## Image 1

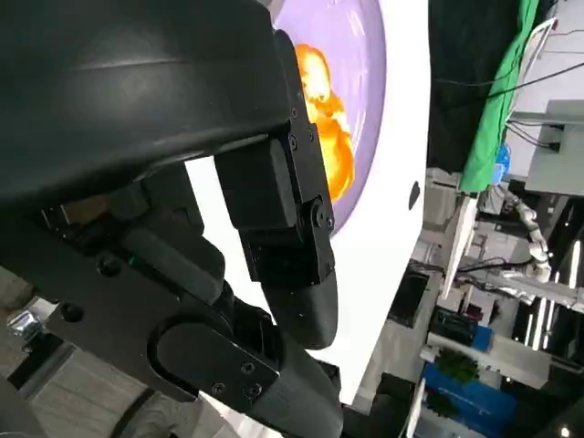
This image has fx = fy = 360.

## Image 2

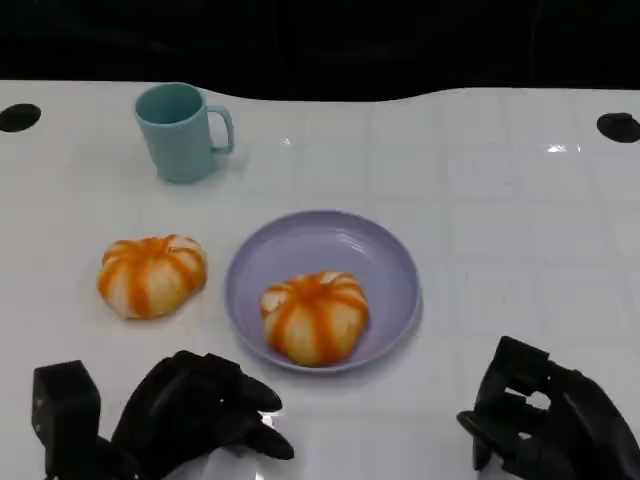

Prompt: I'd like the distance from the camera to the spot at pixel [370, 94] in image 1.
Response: ~33.2cm

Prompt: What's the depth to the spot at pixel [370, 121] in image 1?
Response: ~34.2cm

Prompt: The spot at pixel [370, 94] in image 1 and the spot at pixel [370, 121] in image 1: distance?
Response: ~2.5cm

